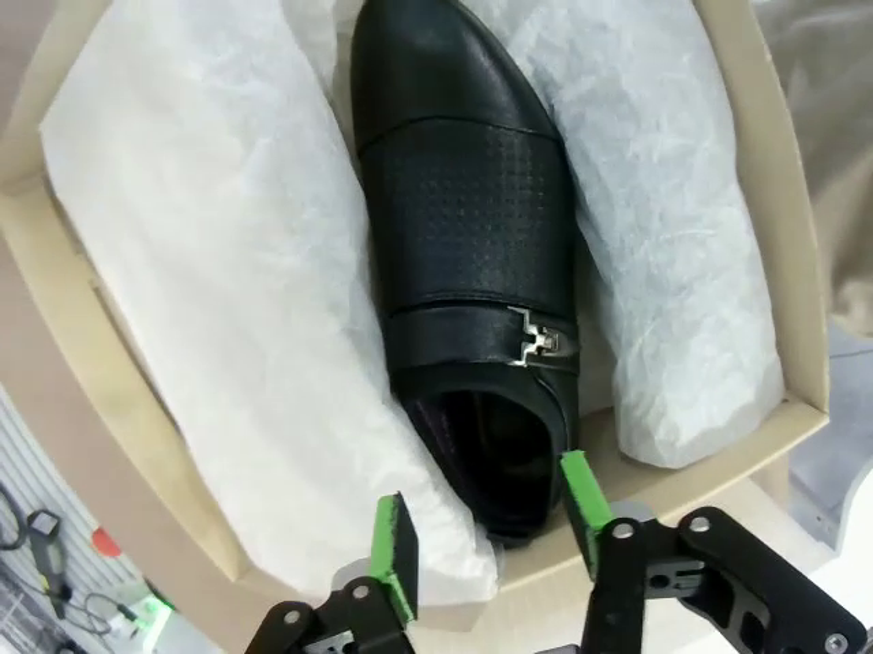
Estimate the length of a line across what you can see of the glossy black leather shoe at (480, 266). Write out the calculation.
Physical span ≈ 8.6 cm
Endpoints: (381, 281), (572, 253)
Apparent span = √((572 − 381)² + (281 − 253)²) = 193 px
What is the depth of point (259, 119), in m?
0.16
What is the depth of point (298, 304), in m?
0.18
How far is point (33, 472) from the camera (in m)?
0.48
